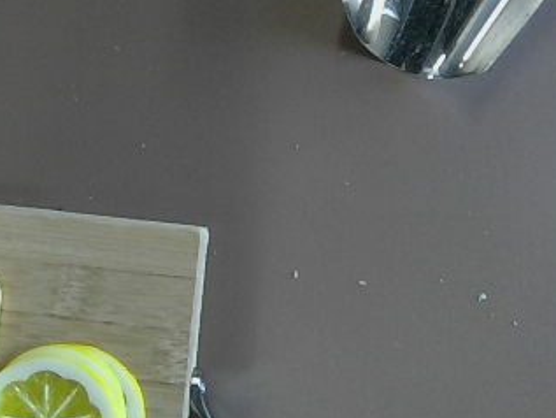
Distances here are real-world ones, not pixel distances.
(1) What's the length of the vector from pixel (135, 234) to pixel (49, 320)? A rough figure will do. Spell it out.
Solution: Two inches.
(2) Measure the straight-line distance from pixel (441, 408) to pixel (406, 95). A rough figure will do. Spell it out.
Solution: Five inches.
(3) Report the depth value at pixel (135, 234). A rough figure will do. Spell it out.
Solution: Thirteen inches.
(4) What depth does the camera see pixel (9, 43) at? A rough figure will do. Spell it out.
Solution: Fourteen inches.
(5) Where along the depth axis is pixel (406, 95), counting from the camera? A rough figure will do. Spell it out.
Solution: Fourteen inches.
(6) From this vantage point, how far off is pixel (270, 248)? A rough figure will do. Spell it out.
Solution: Fourteen inches.
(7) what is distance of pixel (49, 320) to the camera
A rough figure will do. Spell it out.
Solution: Fourteen inches.
